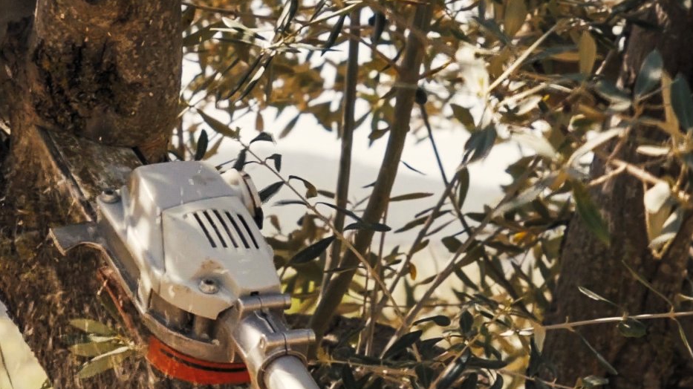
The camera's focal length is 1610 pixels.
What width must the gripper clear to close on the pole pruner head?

10 cm.

